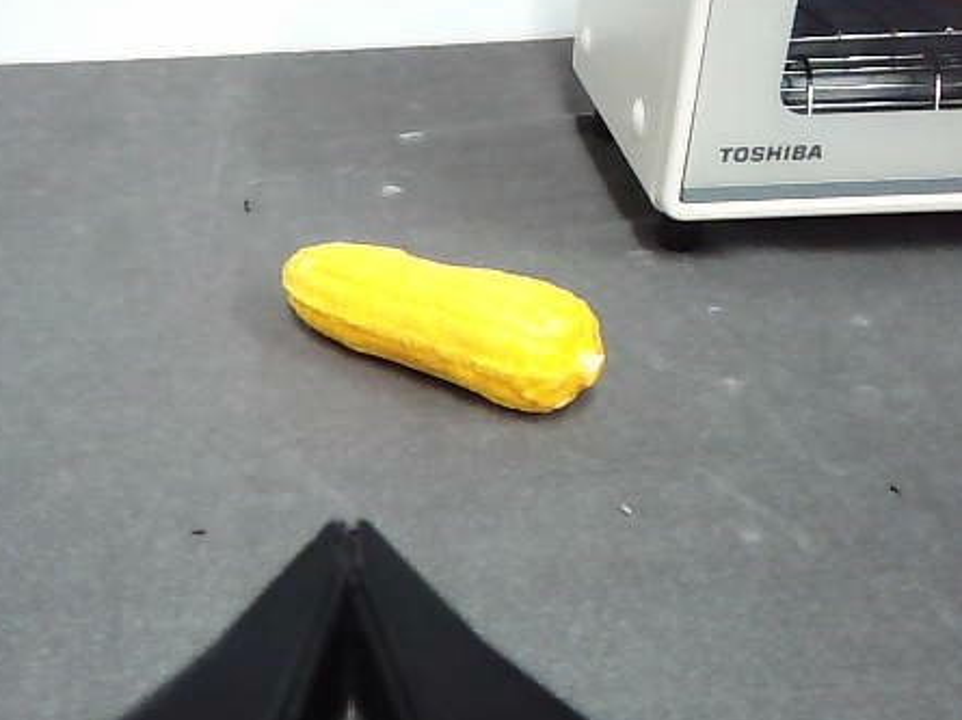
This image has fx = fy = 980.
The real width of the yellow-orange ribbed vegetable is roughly 40 mm.
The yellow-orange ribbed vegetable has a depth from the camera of 343 mm.
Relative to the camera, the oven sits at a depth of 375 mm.
